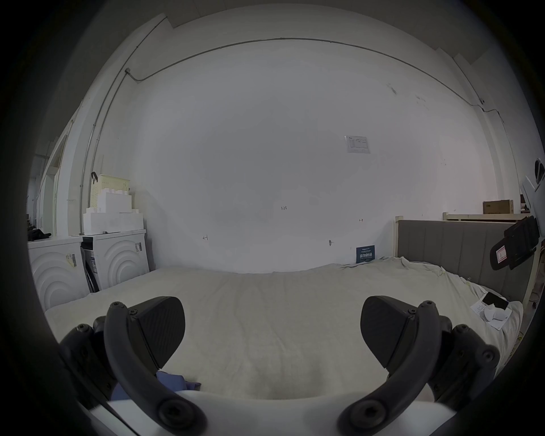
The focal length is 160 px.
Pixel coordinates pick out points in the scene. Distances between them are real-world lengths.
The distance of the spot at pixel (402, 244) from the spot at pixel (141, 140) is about two hundred seventy-three centimetres.
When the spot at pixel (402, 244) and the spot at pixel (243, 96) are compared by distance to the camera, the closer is the spot at pixel (402, 244).
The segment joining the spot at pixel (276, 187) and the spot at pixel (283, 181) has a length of eight centimetres.
